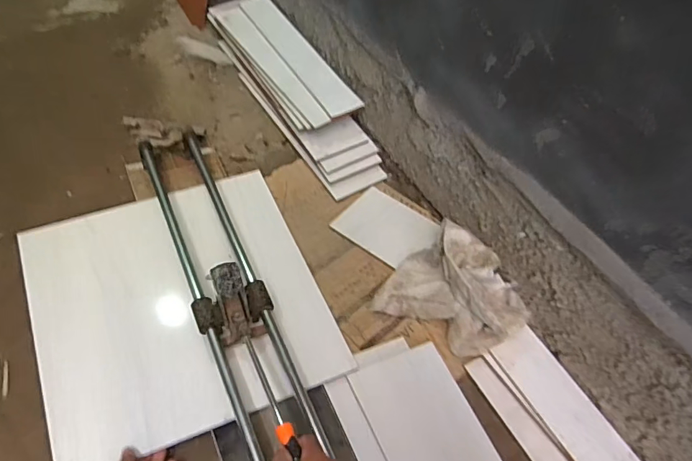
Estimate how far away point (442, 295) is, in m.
0.830
